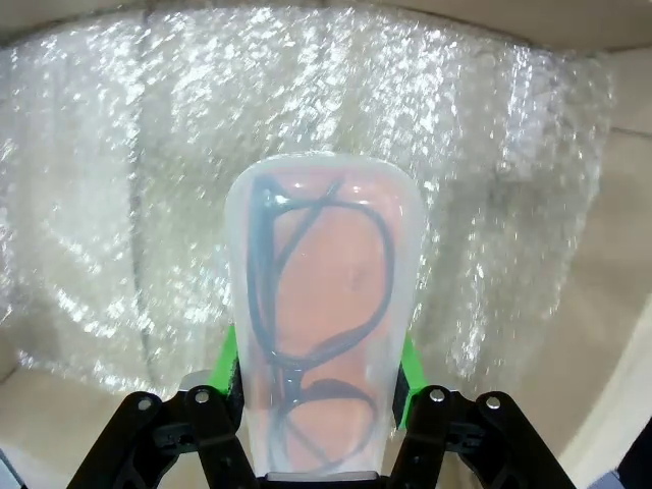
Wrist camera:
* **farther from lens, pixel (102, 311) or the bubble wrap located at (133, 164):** Pixel (102, 311).
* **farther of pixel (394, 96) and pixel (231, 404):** Pixel (394, 96).
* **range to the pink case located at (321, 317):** 11.3 centimetres.
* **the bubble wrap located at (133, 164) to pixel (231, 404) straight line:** 13.9 centimetres.
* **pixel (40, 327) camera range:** 21.2 centimetres.
